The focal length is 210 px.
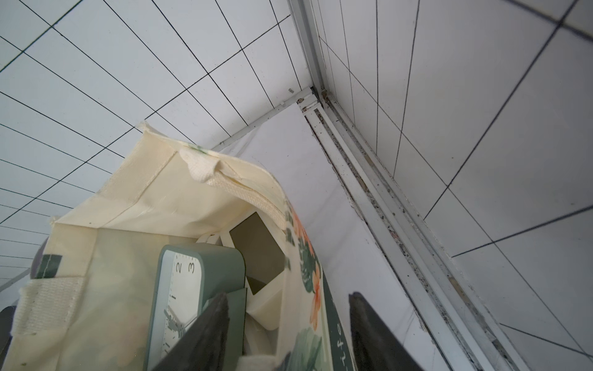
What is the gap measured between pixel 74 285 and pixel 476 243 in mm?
389

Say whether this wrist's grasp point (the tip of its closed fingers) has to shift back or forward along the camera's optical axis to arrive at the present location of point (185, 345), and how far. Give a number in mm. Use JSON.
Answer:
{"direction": "back", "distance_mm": 38}

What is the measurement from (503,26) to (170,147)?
216 millimetres

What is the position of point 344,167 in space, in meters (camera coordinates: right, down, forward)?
(0.103, -0.031, 0.388)

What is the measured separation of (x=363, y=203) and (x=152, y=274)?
1.025 ft

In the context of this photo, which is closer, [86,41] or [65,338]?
[65,338]

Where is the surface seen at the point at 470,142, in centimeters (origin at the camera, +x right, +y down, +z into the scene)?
(13.9, -3.0, 15.9)

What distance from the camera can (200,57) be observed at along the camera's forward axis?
36.8 cm

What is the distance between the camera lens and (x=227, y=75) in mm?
407

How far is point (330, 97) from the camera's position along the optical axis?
47.7cm

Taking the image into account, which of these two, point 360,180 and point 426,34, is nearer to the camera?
point 426,34

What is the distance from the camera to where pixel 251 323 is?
196mm

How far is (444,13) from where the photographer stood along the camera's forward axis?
0.418ft

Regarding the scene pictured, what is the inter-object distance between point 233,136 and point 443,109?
444 mm

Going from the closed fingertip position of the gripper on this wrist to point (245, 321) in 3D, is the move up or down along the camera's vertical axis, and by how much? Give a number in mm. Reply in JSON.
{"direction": "down", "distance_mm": 64}

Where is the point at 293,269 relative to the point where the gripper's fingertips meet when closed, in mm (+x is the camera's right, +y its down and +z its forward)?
(1, -14, 1)

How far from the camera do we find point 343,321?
0.269 ft

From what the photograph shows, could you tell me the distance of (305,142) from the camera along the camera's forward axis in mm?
422

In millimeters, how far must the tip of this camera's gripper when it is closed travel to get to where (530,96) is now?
153

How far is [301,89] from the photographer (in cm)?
49.0

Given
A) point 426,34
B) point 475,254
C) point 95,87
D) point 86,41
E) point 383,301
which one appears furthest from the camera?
point 95,87

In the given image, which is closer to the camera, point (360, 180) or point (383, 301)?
point (383, 301)

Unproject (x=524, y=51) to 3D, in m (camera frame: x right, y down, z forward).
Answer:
(0.112, -0.059, 0.098)

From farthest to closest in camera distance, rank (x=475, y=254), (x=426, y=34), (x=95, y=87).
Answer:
(x=95, y=87), (x=475, y=254), (x=426, y=34)

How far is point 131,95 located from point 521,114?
503 mm

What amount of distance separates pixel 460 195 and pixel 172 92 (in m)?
0.470

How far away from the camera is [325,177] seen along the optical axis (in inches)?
14.92
